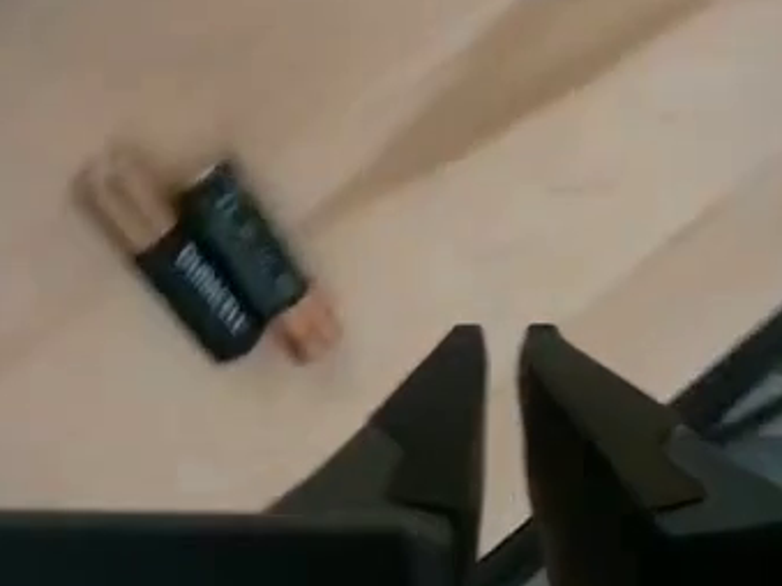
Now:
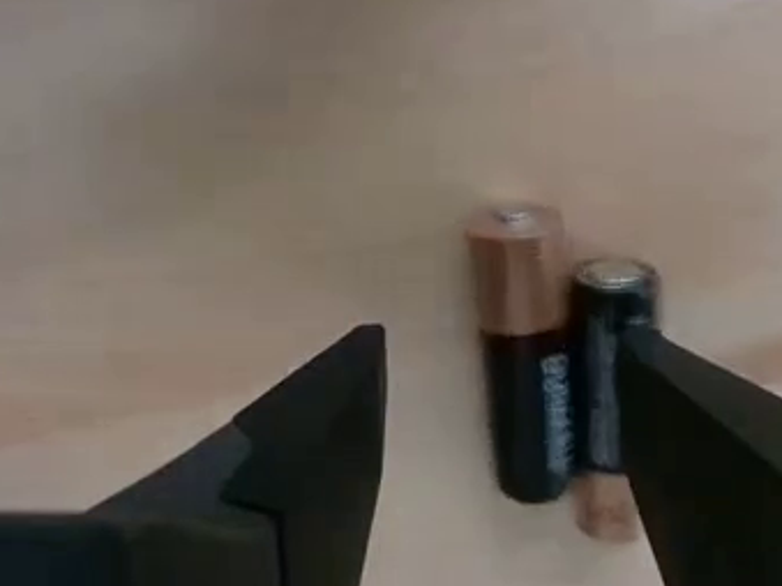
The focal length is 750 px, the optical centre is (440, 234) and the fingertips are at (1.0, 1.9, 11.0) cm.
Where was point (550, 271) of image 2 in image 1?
[141, 193]
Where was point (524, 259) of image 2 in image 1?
[118, 195]
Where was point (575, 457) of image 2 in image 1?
[248, 313]
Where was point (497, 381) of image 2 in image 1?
[159, 286]
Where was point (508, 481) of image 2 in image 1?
[210, 353]
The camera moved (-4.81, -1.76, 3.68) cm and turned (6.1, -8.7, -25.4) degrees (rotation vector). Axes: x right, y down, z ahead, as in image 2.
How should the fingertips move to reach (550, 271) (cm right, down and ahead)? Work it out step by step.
Same point in image 1: (141, 193)
Lens distortion: small
Without the rotation = (141, 193) rotated by (-6.1, 8.7, 25.4) degrees = (291, 177)
Shift in x = 291 - 550 = -259 px
Pixels from centre = 291 - 440 = -149 px
Depth = (focal length * move right - pixels from centre * move ahead) / shift = (750 * (-4.81) - (-149) * 3.68) / (-259) = (-3607.5 - (-548.32)) / (-259) = -3059.18 / (-259) = 11.8 cm
Right of the camera = (x - centre x) * depth / focal length = (550 - 440) * 11.8 / 750 = 1.7 cm
Down from the camera = (y - centre y) * depth / focal length = (271 - 234) * 11.8 / 750 = 0.6 cm
From the fingertips = (right, down, depth) - fingertips = (1.7, 0.6, 11.8) - (1.0, 1.9, 11.0) = (0.7, -1.3, 0.8) cm
Is that point where the fingertips would close? maybe
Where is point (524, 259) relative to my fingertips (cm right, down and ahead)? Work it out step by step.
Same point in image 1: (118, 195)
Lens distortion: small
Without the rotation = (118, 195) rotated by (-6.1, 8.7, 25.4) degrees = (272, 170)
Shift in x = 272 - 524 = -252 px
Pixels from centre = 272 - 440 = -168 px
Depth = (focal length * move right - pixels from centre * move ahead) / shift = (750 * (-4.81) - (-168) * 3.68) / (-252) = (-3607.5 - (-618.24)) / (-252) = -2989.26 / (-252) = 11.9 cm
Right of the camera = (x - centre x) * depth / focal length = (524 - 440) * 11.9 / 750 = 1.3 cm
Down from the camera = (y - centre y) * depth / focal length = (259 - 234) * 11.9 / 750 = 0.4 cm
From the fingertips = (right, down, depth) - fingertips = (1.3, 0.4, 11.9) - (1.0, 1.9, 11.0) = (0.3, -1.5, 0.9) cm
Is that point where the fingertips would close? maybe
